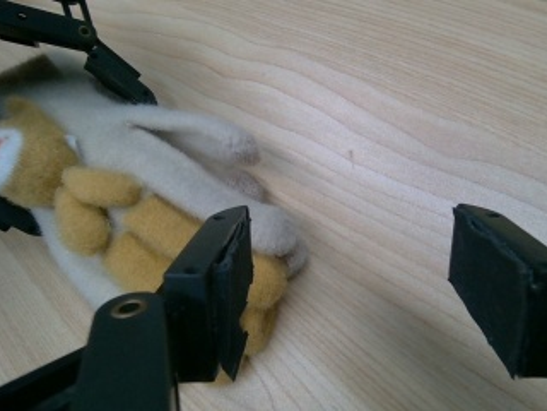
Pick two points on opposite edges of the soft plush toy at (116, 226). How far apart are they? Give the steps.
Real span ≈ 8.7 cm
Opposite edges: (89, 300), (161, 108)
Apparent span = sqrt((161 - 89)^2 + (300 - 108)^2) = 205 px
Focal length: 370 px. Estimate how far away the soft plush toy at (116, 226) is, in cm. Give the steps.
Distance = focal length * real span / apparent span = 370 * 8.7 / 205 = 15.7 cm
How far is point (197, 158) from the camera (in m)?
0.162
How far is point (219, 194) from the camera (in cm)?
14.8
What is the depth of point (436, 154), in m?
0.161
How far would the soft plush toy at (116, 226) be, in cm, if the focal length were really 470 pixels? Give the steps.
Distance = focal length * real span / apparent span = 470 * 8.7 / 205 = 19.9 cm
